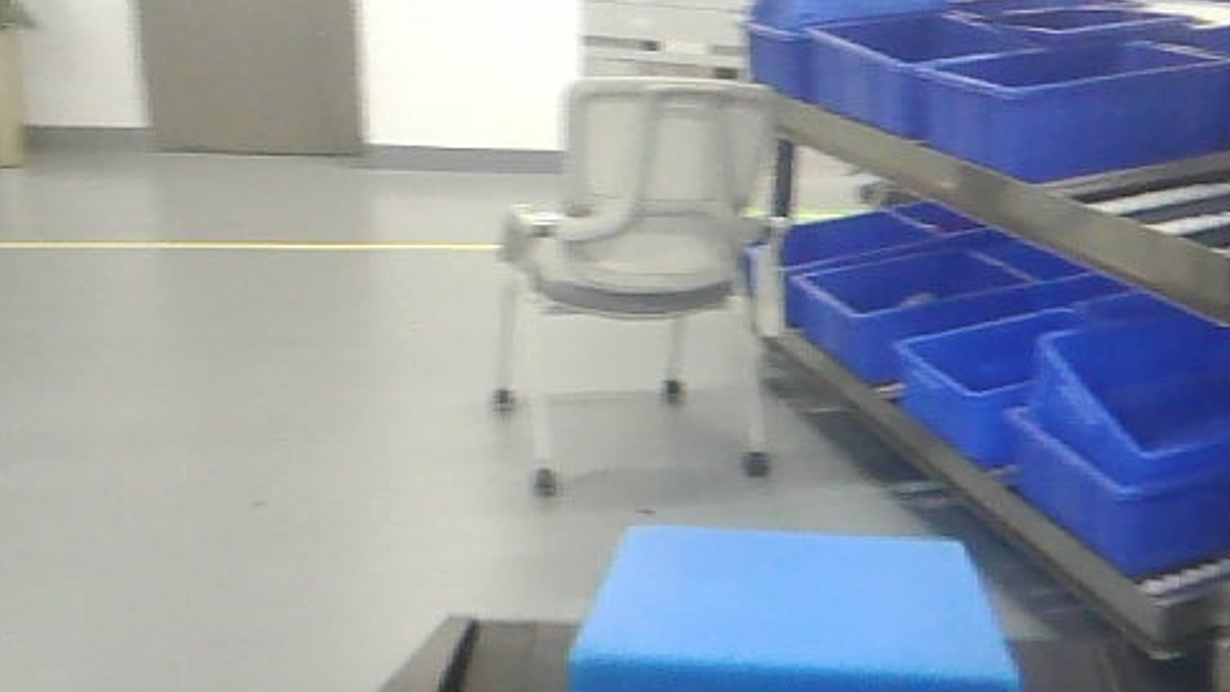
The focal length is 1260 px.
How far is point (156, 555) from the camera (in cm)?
218.7
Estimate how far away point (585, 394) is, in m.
3.018
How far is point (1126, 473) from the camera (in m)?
1.898
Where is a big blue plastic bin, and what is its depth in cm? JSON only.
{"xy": [1065, 111], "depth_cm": 203.6}
